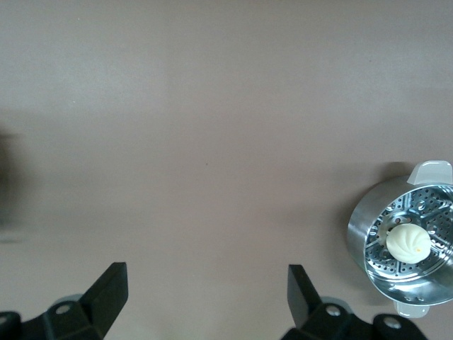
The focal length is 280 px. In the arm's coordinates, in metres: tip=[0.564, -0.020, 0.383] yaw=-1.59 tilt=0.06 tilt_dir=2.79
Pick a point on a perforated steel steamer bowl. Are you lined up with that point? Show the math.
Perforated steel steamer bowl: pixel (361, 227)
Where the gripper would land: (225, 167)
Offset right in the picture: about 0.254 m
Offset up in the picture: about -0.108 m
Picture right, in the arm's axes = (cos(yaw), sin(yaw)) = (cos(-1.59), sin(-1.59)) = (-0.019, -1.000)
Picture up, in the arm's axes = (-sin(yaw), cos(yaw)) = (1.000, -0.019)
Move = offset right * picture right + offset up * picture up = 0.254 * (-0.019, -1.000) + (-0.108) * (1.000, -0.019) = (-0.113, -0.252) m
New position = tip + move = (0.564, -0.020) + (-0.113, -0.252) = (0.451, -0.272) m
Length of the move = sqrt((-0.113)^2 + (-0.252)^2) = 0.276 m
Lined up (within 0.02 m)? 0.276 >= 0.02, so no
